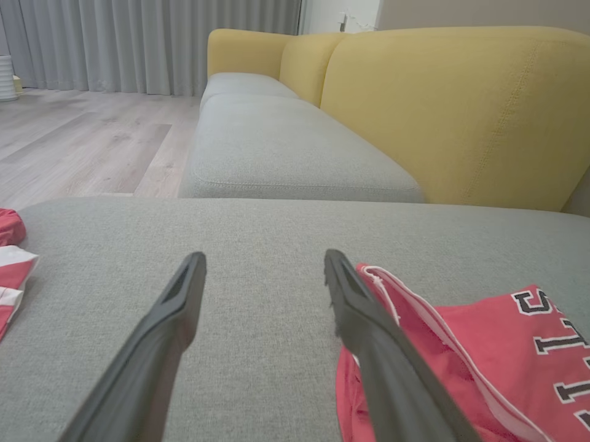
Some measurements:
| more distant of the spot at pixel <244, 118> / the folded jersey near <484, 350> | the spot at pixel <244, 118> |
| the spot at pixel <25, 187> distance from viewpoint | 44.4 inches |
| the spot at pixel <243, 48> distance to camera | 100.6 inches |
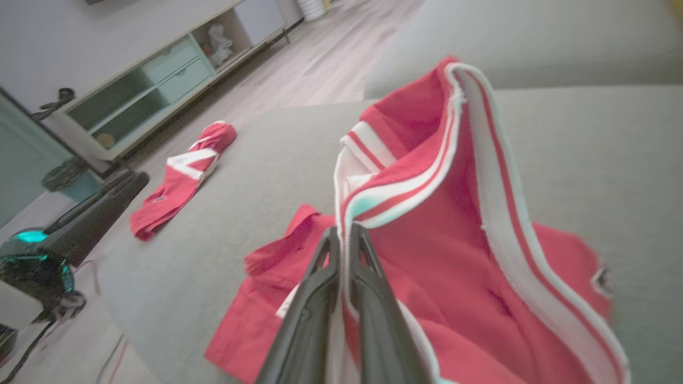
| more distant of the spot at pixel <281, 23> / the low cabinet near <159, 74> | the spot at pixel <281, 23> |
| the spot at pixel <100, 35> distance from viewpoint | 67.5 inches |
| the spot at pixel <465, 46> distance to camera | 19.6 inches |
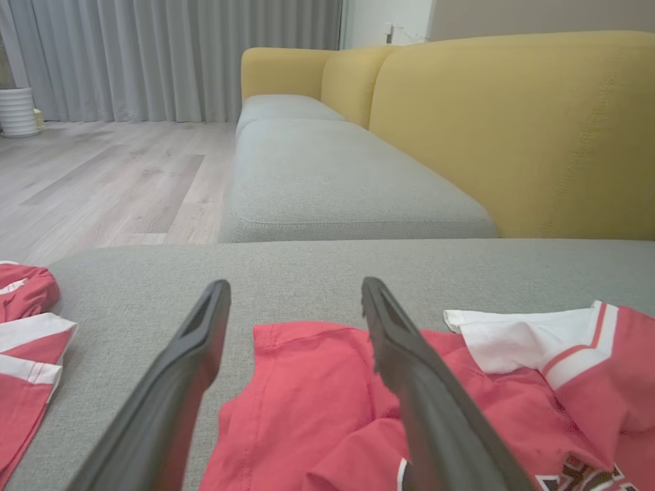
| more distant of the yellow backrest near <538, 129> / the red cloth near <299, 403> | the yellow backrest |
| the spot at pixel <237, 241> distance from viewpoint | 24.1 inches |
| the spot at pixel <111, 341> distance to camera | 10.5 inches |
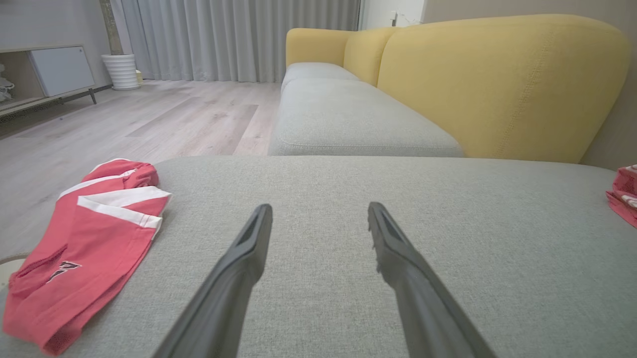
| more distant of the grey fabric cushion near <448, 223> / the spot at pixel <368, 16> | the spot at pixel <368, 16> |
| the crumpled red white-striped garment near <89, 238> distance from viewpoint | 9.2 inches |
| the spot at pixel <512, 341> distance to camera | 7.4 inches |
